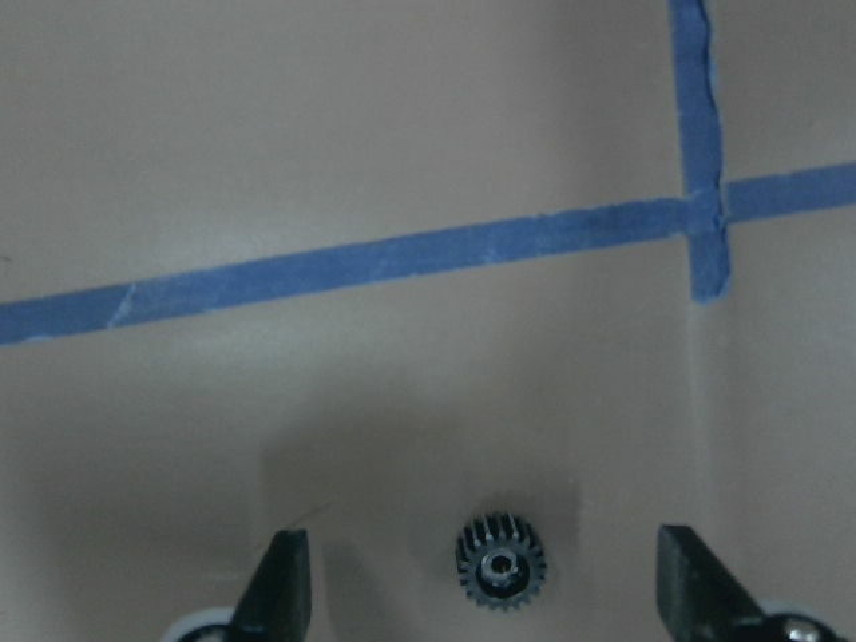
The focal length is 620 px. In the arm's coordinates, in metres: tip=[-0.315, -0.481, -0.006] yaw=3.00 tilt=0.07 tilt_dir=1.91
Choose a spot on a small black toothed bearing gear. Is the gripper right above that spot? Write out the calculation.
Small black toothed bearing gear: at (500, 554)
Spot straight below the gripper: (479, 545)
Error right in the image ≈ 0.005 m
Error up in the image ≈ 0.000 m
Image right, in the arm's axes = (cos(yaw), sin(yaw)) = (cos(3.00), sin(3.00)) = (-0.990, 0.141)
Image up, in the arm's axes = (-sin(yaw), cos(yaw)) = (-0.141, -0.990)
Move = error right × image right + error up × image up = 0.005 × (-0.990, 0.141) + 0.000 × (-0.141, -0.990) = (-0.005, 0.001) m
Goal = tip + move = (-0.315, -0.481) + (-0.005, 0.001) = (-0.320, -0.480) m
Distance to move = √((-0.005)² + 0.001²) = 0.005 m
Lined up (within 0.02 m)? 0.005 < 0.02, so yes
